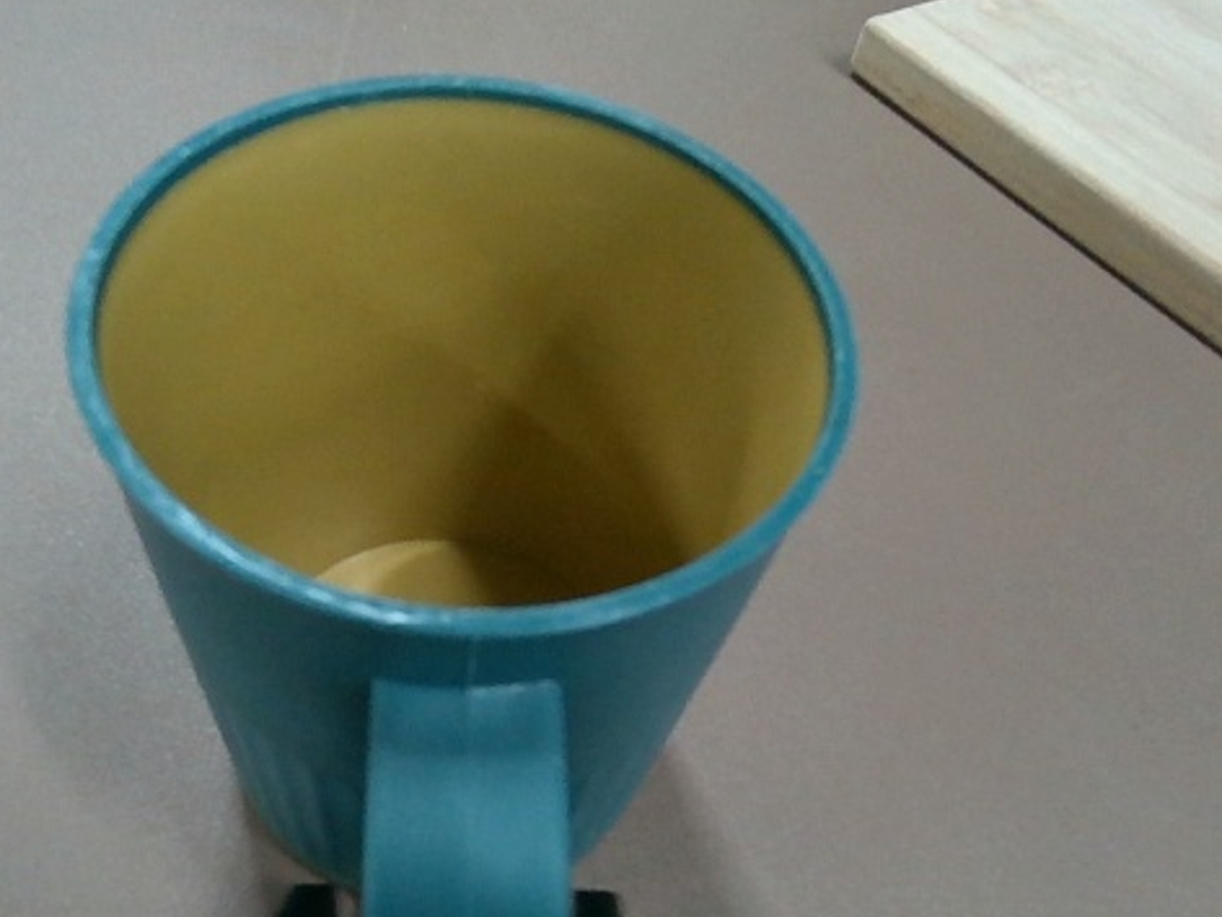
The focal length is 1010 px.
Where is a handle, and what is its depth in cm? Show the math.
Location: (469, 793)
Edges: (363, 883), (570, 883)
Size in the image = 570 − 363 = 207 px
Actual size ≈ 1.8 cm
Distance from the camera = focal length × actual size / size in the image = 1010 × 1.8 / 207 = 8.8 cm
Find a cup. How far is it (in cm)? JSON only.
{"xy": [464, 371], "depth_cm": 16.3}
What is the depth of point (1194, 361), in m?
0.263
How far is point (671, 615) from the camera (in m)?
0.092
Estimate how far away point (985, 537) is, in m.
0.222
